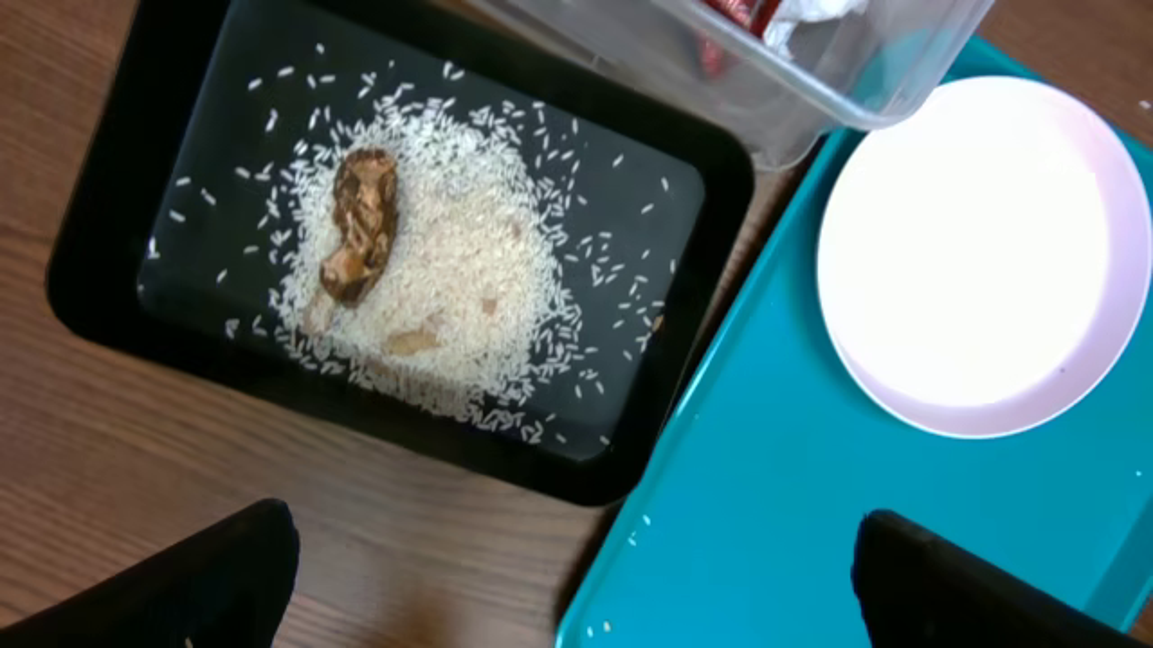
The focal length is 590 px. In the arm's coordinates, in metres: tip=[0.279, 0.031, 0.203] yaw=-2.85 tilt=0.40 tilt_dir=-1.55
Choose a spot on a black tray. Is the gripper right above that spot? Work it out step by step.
Black tray: pixel (146, 306)
Spot straight below the gripper: (529, 361)
Gap right in the image ≈ -0.186 m
Gap up in the image ≈ 0.028 m
Image right, in the arm's axes = (cos(yaw), sin(yaw)) = (cos(-2.85), sin(-2.85)) = (-0.958, -0.287)
Image up, in the arm's axes = (-sin(yaw), cos(yaw)) = (0.287, -0.958)
Move = gap right × image right + gap up × image up = -0.186 × (-0.958, -0.287) + 0.028 × (0.287, -0.958) = (0.186, 0.027) m
Target = tip + move = (0.279, 0.031) + (0.186, 0.027) = (0.465, 0.058) m
Distance to move = √(0.186² + 0.027²) = 0.188 m
Lined up (within 0.02 m)? 0.188 ≥ 0.02, so no
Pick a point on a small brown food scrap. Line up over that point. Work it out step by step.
Small brown food scrap: pixel (366, 173)
Spot straight below the gripper: (529, 361)
Gap right in the image ≈ -0.075 m
Gap up in the image ≈ 0.089 m
Image right, in the arm's axes = (cos(yaw), sin(yaw)) = (cos(-2.85), sin(-2.85)) = (-0.958, -0.287)
Image up, in the arm's axes = (-sin(yaw), cos(yaw)) = (0.287, -0.958)
Move = gap right × image right + gap up × image up = -0.075 × (-0.958, -0.287) + 0.089 × (0.287, -0.958) = (0.097, -0.064) m
Target = tip + move = (0.279, 0.031) + (0.097, -0.064) = (0.376, -0.033) m
Distance to move = √(0.097² + (-0.064)²) = 0.116 m
Lined up before the move (within 0.02 m)? 0.116 ≥ 0.02, so no
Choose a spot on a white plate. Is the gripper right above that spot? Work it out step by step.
White plate: pixel (982, 254)
Spot straight below the gripper: (529, 361)
Gap right in the image ≈ 0.246 m
Gap up in the image ≈ 0.059 m
Image right, in the arm's axes = (cos(yaw), sin(yaw)) = (cos(-2.85), sin(-2.85)) = (-0.958, -0.287)
Image up, in the arm's axes = (-sin(yaw), cos(yaw)) = (0.287, -0.958)
Move = gap right × image right + gap up × image up = 0.246 × (-0.958, -0.287) + 0.059 × (0.287, -0.958) = (-0.219, -0.127) m
Target = tip + move = (0.279, 0.031) + (-0.219, -0.127) = (0.060, -0.096) m
Distance to move = √((-0.219)² + (-0.127)²) = 0.253 m
Lined up (within 0.02 m)? 0.253 ≥ 0.02, so no
